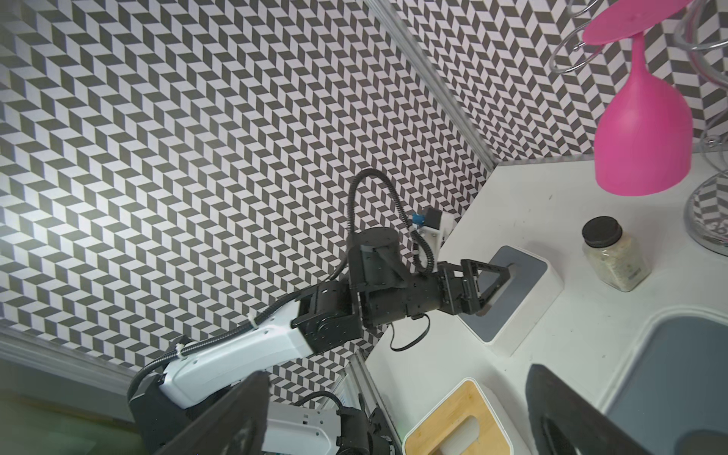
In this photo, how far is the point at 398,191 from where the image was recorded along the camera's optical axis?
760 mm

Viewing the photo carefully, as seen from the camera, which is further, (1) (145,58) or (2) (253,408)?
(1) (145,58)

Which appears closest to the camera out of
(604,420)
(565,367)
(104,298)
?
(604,420)

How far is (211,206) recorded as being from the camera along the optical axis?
1.927 ft

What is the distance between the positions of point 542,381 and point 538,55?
1.947 feet

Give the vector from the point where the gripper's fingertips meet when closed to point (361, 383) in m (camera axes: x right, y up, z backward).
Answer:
(-0.048, -0.330, -0.608)

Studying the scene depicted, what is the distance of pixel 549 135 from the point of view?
0.603 m

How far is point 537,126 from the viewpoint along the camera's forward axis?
1.984ft

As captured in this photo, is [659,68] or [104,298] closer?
[659,68]

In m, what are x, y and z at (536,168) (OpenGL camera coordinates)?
(0.414, 0.163, -0.665)

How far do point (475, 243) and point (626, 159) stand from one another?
1.338 feet

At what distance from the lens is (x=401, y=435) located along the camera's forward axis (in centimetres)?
53.0

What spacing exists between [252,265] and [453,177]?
0.637 m

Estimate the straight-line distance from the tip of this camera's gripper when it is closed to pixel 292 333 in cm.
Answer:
25.7

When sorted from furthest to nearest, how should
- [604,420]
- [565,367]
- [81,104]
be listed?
1. [81,104]
2. [565,367]
3. [604,420]

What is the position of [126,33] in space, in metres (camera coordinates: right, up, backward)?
(-0.470, 0.352, -0.477)

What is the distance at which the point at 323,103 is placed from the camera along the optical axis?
2.057ft

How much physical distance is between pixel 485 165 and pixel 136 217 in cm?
92.7

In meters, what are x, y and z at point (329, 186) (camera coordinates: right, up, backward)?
(-0.126, 0.121, -0.680)

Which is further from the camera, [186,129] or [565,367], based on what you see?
[186,129]

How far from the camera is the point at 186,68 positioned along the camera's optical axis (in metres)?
0.519

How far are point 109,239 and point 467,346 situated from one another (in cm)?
77.2

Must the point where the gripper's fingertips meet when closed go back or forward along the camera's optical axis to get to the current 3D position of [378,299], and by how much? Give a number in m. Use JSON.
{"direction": "forward", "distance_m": 0.239}

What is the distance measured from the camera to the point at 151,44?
19.40 inches

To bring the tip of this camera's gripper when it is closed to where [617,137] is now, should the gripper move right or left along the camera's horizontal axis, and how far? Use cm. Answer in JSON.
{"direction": "right", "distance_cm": 24.9}

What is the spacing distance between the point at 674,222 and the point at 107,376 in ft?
3.578

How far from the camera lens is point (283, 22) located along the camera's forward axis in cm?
55.8
